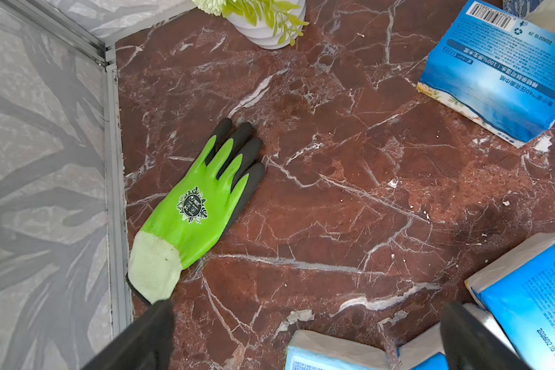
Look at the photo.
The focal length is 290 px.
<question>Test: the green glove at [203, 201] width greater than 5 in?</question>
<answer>no</answer>
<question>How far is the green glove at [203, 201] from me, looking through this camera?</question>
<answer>14.6 in.</answer>
